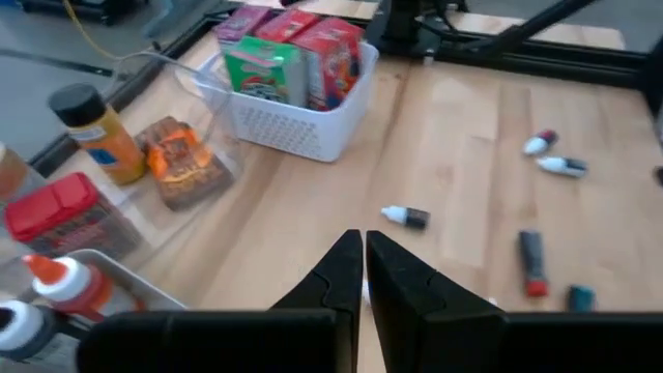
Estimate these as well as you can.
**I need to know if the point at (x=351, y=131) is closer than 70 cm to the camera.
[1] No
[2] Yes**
2

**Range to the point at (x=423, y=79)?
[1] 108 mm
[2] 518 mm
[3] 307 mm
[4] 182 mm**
2

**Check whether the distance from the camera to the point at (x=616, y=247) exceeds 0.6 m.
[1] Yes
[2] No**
2

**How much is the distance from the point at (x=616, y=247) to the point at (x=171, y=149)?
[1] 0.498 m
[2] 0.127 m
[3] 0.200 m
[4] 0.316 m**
1

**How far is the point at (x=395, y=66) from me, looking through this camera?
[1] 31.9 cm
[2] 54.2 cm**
2

